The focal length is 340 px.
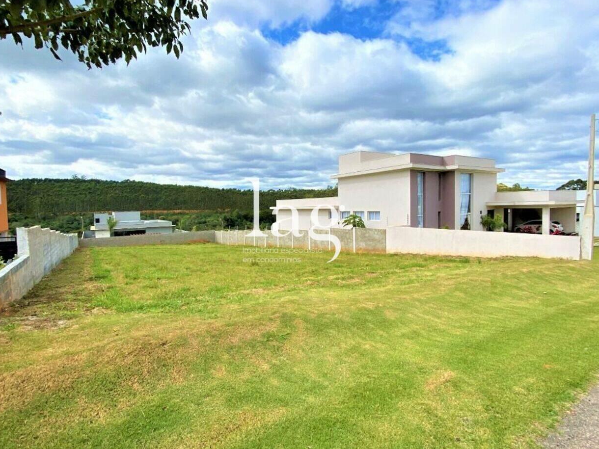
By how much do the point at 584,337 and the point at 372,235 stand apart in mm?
13929

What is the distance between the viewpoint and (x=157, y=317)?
16.8 feet

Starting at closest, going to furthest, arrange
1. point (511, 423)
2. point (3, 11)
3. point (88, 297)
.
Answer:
point (3, 11), point (511, 423), point (88, 297)

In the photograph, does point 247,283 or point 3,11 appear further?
point 247,283

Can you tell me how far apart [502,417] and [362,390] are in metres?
1.14

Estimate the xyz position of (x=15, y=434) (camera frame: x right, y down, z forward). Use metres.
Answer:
(-1.94, 1.43, 2.30)

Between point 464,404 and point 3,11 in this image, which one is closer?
point 3,11

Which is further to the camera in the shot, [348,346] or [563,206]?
[563,206]

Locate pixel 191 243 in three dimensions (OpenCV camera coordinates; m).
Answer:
(-10.39, 1.84, 32.52)

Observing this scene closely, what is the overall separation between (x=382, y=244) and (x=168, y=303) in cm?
1380

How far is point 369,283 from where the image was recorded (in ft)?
29.3

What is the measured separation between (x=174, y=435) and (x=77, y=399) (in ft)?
2.93

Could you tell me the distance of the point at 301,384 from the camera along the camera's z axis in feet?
10.5

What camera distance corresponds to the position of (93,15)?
7.88ft

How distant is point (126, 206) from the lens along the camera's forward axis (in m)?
65.2

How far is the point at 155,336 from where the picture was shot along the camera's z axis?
3765 mm

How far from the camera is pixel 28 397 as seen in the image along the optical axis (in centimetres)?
260

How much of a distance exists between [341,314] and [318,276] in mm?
5480

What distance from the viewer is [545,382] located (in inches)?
135

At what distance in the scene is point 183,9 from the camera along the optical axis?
2.41 metres

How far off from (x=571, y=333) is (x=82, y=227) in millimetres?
57056

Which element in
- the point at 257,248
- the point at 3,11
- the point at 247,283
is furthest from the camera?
the point at 257,248

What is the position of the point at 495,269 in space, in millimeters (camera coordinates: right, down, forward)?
(5694, 1311, 9963)
